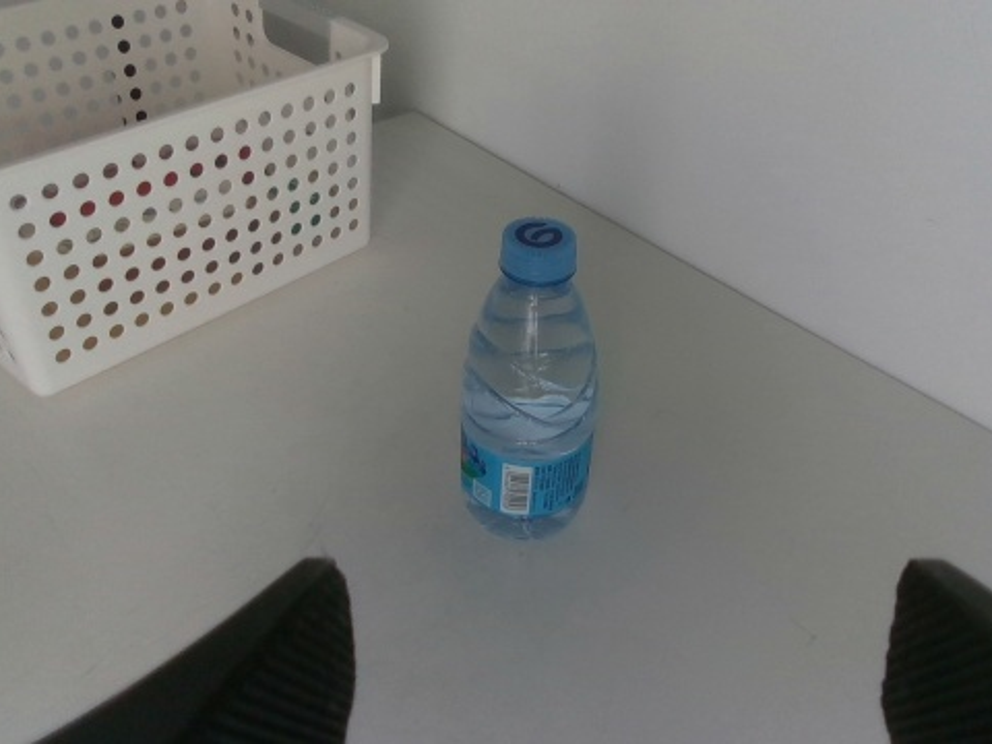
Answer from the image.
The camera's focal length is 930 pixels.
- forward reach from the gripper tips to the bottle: 0.280 m
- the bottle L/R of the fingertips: Left
